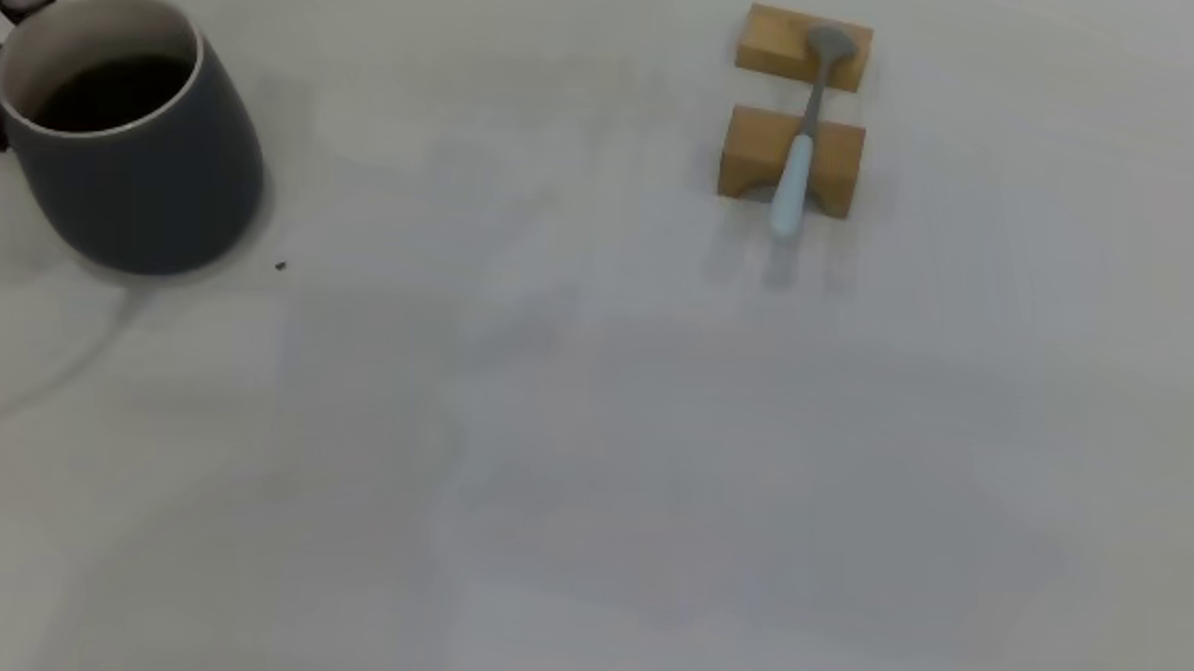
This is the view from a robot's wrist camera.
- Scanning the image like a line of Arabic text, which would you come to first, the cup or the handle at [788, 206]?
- the handle
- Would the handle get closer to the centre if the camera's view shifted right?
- yes
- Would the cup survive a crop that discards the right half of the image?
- yes
